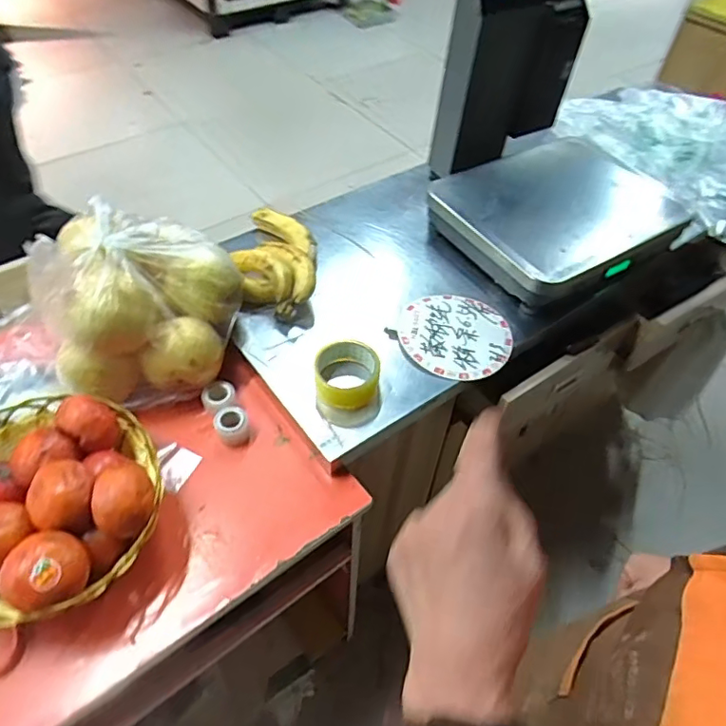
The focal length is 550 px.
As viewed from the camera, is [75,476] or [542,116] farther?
[542,116]

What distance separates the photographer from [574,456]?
1680 mm

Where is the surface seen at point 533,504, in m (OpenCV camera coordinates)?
(0.483, 0.399, 1.566)

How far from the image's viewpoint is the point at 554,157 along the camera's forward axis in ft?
3.529

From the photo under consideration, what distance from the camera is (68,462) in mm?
577

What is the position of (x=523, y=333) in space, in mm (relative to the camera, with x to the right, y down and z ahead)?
(253, -47, 874)

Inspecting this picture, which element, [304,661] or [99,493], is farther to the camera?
[304,661]

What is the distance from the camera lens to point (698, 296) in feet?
3.474

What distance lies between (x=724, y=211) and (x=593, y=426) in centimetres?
92.6

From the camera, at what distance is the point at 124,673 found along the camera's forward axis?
55.9 centimetres

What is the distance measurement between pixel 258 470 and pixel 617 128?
1.082m

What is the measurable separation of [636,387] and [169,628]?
65.21 inches

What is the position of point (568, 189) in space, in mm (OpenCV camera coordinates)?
(364, -307, 979)

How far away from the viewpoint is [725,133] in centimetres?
132.1

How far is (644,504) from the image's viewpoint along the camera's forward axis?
5.469 ft

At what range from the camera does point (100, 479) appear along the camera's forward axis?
1.888ft

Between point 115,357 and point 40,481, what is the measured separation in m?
0.187

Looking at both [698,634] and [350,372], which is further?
[350,372]

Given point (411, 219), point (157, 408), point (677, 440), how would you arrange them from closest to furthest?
point (157, 408), point (411, 219), point (677, 440)

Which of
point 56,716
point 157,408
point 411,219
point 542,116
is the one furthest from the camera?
point 542,116

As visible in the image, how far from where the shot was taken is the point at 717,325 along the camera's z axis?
1.274 metres

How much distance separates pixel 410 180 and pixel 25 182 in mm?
1146

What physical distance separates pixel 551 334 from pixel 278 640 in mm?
828
